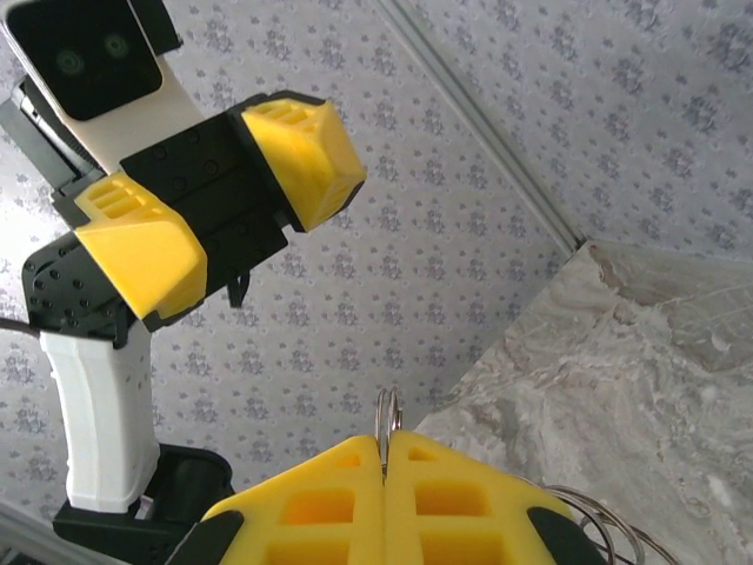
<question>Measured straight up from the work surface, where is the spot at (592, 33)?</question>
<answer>approximately 356 millimetres</answer>
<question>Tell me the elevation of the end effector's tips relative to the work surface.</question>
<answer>approximately 448 millimetres</answer>
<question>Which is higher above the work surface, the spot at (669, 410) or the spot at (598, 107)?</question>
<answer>the spot at (598, 107)</answer>
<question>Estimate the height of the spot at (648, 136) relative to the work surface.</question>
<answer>approximately 208 millimetres</answer>
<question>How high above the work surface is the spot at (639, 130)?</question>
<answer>approximately 218 millimetres</answer>
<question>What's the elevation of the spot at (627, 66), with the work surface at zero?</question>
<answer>approximately 306 millimetres</answer>
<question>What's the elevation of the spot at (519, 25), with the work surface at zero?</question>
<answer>approximately 405 millimetres</answer>
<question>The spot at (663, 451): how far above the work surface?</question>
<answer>approximately 0 millimetres</answer>
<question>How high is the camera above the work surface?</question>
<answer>approximately 504 millimetres</answer>
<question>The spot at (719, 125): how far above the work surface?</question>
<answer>approximately 212 millimetres</answer>
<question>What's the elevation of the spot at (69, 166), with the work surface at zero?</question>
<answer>approximately 579 millimetres</answer>
